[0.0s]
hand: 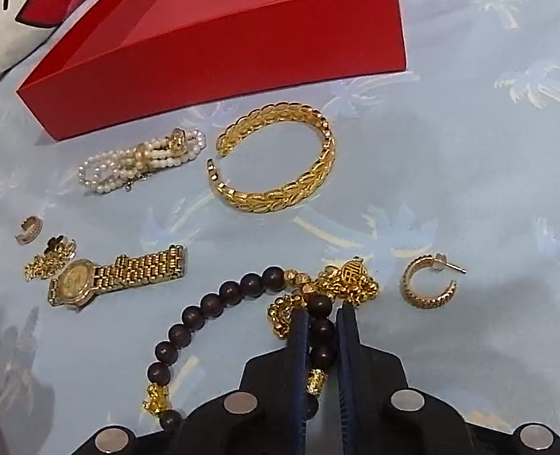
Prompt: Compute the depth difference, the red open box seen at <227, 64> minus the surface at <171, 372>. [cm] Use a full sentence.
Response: The difference in camera distance, the red open box seen at <227, 64> minus the surface at <171, 372>, is 6.5 centimeters.

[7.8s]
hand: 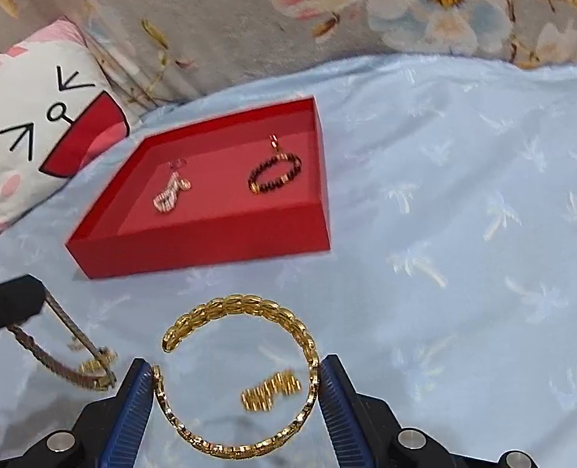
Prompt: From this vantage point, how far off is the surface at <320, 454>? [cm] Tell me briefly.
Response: The depth at the surface at <320, 454> is 17.8 centimeters.

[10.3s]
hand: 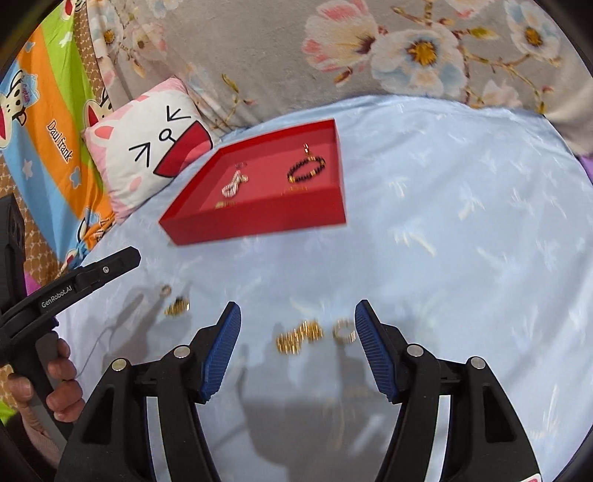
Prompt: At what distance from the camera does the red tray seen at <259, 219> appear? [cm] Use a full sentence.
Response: The distance between the lens and the red tray seen at <259, 219> is 24.6 centimeters.

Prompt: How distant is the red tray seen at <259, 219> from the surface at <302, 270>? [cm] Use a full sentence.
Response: The surface at <302, 270> and the red tray seen at <259, 219> sit about 7.6 centimeters from each other.

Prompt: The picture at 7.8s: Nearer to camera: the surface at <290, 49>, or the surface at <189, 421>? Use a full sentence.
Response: Depth-wise, of the surface at <290, 49> and the surface at <189, 421>, the nearer is the surface at <189, 421>.

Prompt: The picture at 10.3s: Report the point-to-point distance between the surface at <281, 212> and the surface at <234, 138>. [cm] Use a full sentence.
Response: The surface at <281, 212> and the surface at <234, 138> sit about 43.8 centimeters from each other.

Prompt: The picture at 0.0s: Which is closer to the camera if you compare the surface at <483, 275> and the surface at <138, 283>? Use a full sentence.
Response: The surface at <483, 275> and the surface at <138, 283> differ in depth, and the closer of them is the surface at <483, 275>.

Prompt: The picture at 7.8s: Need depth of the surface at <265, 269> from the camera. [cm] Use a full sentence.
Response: The image puts the surface at <265, 269> at a depth of 30.5 centimeters.

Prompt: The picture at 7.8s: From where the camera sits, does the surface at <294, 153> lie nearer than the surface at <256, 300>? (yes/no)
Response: no

